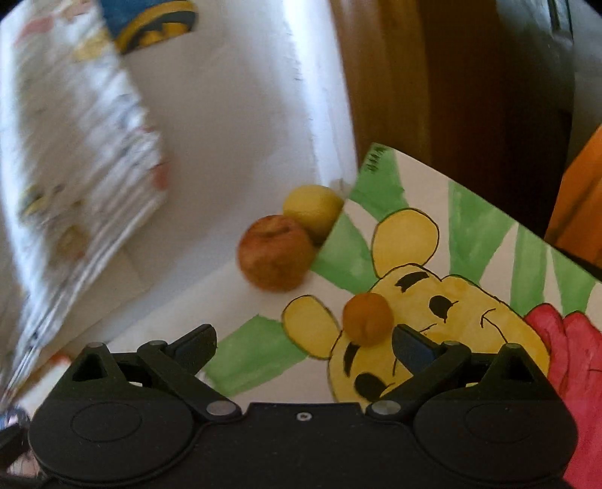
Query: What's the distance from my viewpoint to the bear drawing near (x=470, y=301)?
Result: 7.4 in
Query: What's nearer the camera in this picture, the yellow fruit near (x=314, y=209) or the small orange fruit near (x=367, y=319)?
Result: The small orange fruit
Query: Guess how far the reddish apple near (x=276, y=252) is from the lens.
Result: 9.0 in
